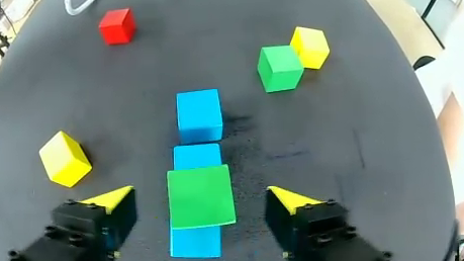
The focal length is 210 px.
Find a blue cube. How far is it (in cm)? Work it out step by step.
Location: (198, 106)
Edge pixels: (178, 119), (221, 114)
Apparent span = √((221 - 178)² + (119 - 114)²) = 43 px
Real span ≈ 3.0 cm
Depth = focal length × real span / apparent span = 210 × 3.0 / 43 = 14.7 cm
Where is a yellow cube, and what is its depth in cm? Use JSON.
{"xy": [64, 159], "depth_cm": 13.2}
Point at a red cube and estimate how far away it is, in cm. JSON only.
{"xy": [117, 27], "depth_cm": 20.6}
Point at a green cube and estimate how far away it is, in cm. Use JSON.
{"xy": [279, 65], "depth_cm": 16.8}
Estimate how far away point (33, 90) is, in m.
0.20
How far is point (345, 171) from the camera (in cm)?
15.2
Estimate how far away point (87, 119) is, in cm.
18.0
